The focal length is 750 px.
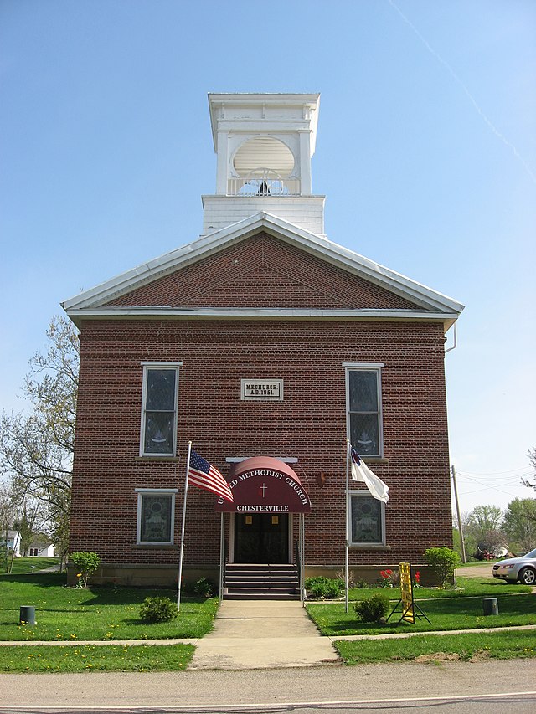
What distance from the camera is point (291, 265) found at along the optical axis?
23.2 metres

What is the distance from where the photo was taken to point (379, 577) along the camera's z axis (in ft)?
69.6

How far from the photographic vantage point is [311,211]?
26719mm

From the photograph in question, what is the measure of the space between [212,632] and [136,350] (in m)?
10.1

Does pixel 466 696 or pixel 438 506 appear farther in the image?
pixel 438 506

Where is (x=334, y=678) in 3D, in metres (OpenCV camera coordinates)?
(0.93, 4.48, 10.52)

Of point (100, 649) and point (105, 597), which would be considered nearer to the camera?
point (100, 649)

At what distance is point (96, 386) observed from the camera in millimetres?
22281

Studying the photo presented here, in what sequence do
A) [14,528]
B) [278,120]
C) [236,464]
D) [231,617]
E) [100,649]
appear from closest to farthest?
[100,649]
[231,617]
[236,464]
[278,120]
[14,528]

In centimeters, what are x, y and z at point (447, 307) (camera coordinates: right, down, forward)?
(540, -148, 2269)

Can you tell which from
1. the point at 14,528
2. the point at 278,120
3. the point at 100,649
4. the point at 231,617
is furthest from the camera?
the point at 14,528

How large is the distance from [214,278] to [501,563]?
1320 cm

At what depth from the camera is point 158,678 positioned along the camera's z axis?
1049 centimetres

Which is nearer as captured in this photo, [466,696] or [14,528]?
[466,696]

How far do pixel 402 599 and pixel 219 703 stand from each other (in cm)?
676

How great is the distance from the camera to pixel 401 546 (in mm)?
21391

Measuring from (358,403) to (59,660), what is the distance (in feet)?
42.1

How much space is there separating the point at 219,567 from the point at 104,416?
18.0 ft

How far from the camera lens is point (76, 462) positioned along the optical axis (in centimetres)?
2178

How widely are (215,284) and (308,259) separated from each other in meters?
2.97

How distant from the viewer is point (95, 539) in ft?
69.8

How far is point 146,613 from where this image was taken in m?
14.9

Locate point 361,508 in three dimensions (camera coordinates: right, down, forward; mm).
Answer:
(2700, 4383, 21828)
